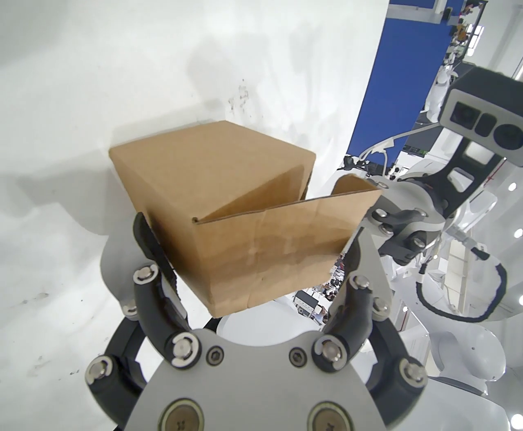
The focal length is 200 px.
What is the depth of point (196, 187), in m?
0.08
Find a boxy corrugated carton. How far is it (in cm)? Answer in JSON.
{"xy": [212, 171], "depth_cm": 8.6}
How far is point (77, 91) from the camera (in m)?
0.08
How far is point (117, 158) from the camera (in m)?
0.10
